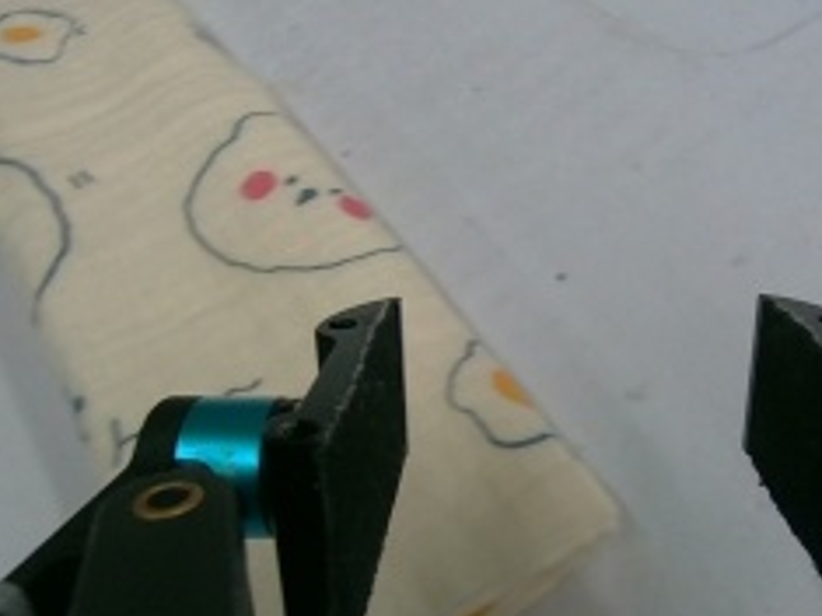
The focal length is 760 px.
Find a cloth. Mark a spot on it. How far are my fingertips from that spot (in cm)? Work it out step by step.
Where the fingertips would meet: pixel (559, 372), depth ≈ 11.2 cm
Cloth: pixel (194, 239), depth ≈ 16.2 cm
Ahead = object depth - fingertip depth = 16.2 - 11.2 = 5.0 cm
Right of the fingertips ≈ -7.4 cm
Down from the fingertips ≈ -2.5 cm
Distance = sqrt(ahead^2 + right^2 + down^2) = sqrt(5.0^2 + (-7.4)^2 + (-2.5)^2) = 9.3 cm
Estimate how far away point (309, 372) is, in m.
0.14
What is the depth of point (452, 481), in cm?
13.1
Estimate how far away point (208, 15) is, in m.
0.23
